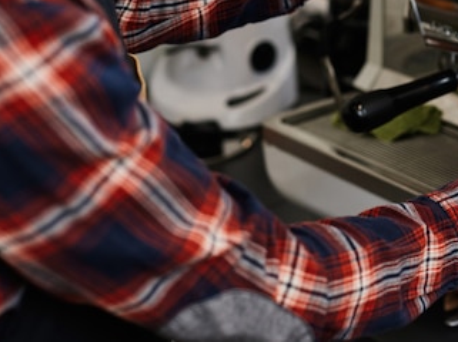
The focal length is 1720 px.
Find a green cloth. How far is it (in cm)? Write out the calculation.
Position in the image: (405, 123)
Edges: (336, 124), (440, 120)
Size in the image = √((440 - 336)² + (124 - 120)²) = 104 px
True size ≈ 11.2 cm
Distance = focal length · true size / size in the image = 1720 · 11.2 / 104 = 185.2 cm
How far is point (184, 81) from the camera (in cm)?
230.5
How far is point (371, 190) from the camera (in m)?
1.76
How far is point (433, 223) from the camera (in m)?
1.37
